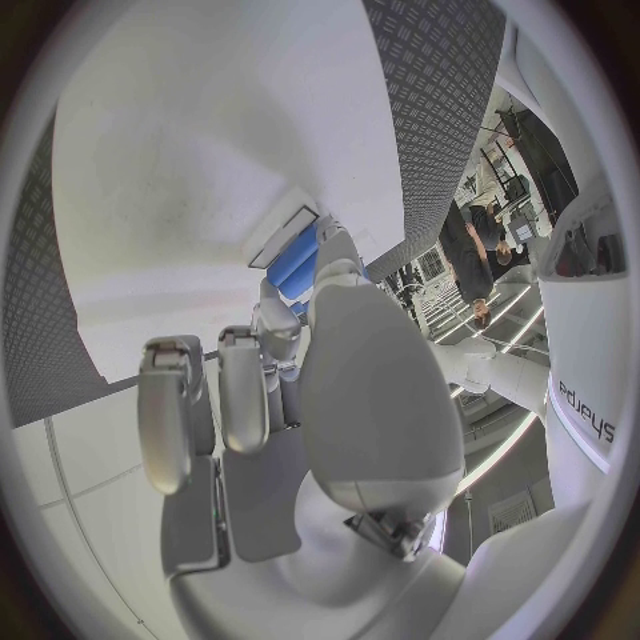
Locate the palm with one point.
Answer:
(260,510)

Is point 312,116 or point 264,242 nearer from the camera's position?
point 312,116

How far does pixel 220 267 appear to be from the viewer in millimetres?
126

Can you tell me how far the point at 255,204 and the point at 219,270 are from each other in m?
0.057

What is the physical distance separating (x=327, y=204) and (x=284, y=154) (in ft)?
0.188

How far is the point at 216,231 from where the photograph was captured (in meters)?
0.094

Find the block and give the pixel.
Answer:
(302, 271)

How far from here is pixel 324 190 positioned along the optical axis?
0.361 feet

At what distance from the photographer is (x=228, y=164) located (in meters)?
0.064

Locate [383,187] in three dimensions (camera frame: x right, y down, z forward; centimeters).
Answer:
(6.1, -9.2, 13.4)

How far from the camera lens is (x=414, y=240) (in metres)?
0.343

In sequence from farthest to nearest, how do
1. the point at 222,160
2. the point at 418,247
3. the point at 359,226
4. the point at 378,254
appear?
the point at 418,247, the point at 378,254, the point at 359,226, the point at 222,160

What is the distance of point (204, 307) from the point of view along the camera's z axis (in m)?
0.162

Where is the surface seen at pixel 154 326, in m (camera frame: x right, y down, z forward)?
(-0.152, 0.005, 0.130)

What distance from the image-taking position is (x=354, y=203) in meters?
0.138

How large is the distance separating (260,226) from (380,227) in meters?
0.159

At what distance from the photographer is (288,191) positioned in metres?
0.097

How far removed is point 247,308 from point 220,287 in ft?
0.256
